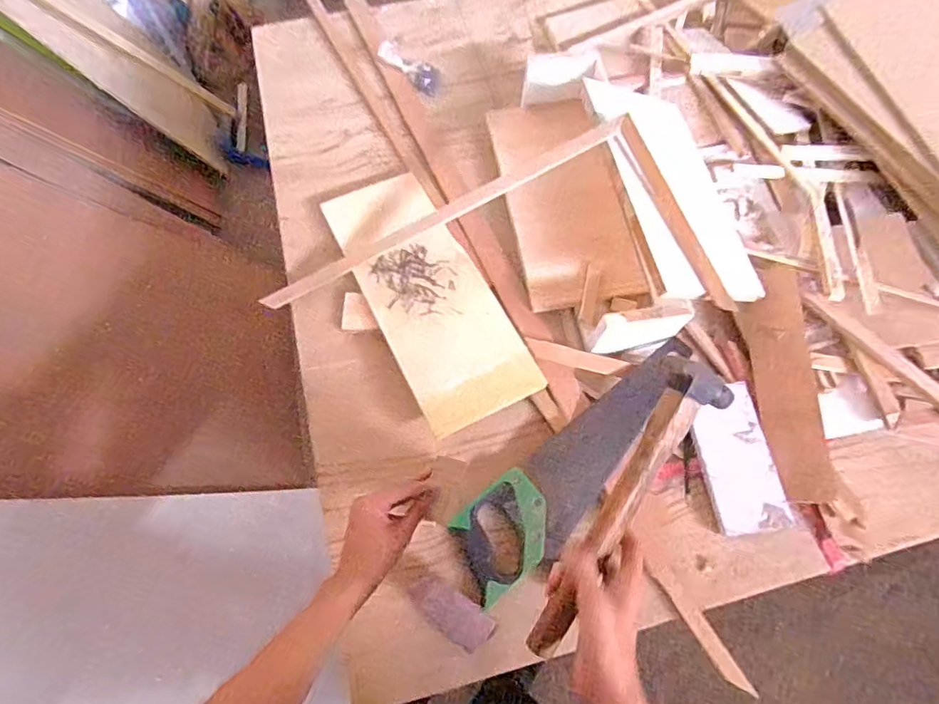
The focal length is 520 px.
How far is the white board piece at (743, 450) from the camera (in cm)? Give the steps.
Edge pixels: (728, 383), (781, 528)
Physical size ~ 21.6 cm
Size in pixels = sqrt((781 - 728)**2 + (528 - 383)**2) = 154 px
Depth = focal length * physical size / size in pixels = 520 * 21.6 / 154 = 72.9 cm
